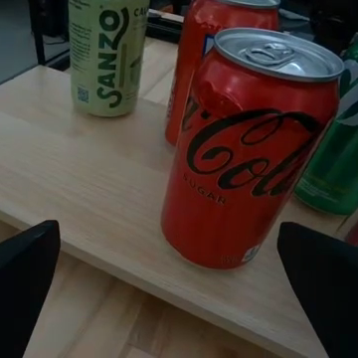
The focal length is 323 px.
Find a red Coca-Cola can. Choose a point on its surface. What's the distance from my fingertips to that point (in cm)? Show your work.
Where the fingertips would meet: pixel (173, 238), depth ~ 11.0 cm
Red Coca-Cola can: pixel (241, 149), depth ~ 13.4 cm
Forward = object depth - fingertip depth = 13.4 - 11.0 = 2.4 cm
Right of the fingertips ~ 3.1 cm
Down from the fingertips ~ -3.3 cm
Total distance = sqrt(forward**2 + right**2 + down**2) = sqrt(2.4**2 + 3.1**2 + (-3.3)**2) = 5.1 cm
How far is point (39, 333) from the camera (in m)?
0.20
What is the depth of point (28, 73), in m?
0.36
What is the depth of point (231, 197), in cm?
15.0
